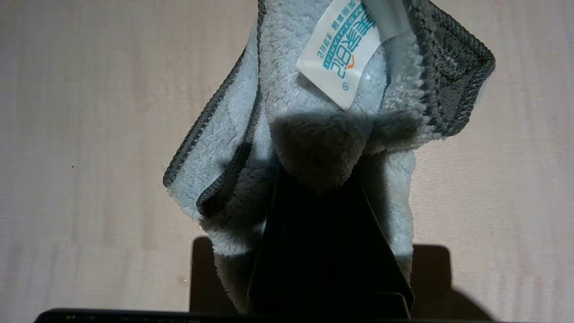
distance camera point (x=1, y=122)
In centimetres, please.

18.8 cm or so.

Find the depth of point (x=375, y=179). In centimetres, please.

Depth: 12.6 cm.

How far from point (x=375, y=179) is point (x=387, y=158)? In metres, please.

Around 0.011 m.

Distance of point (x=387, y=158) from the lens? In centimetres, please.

Looks like 12.8 cm.

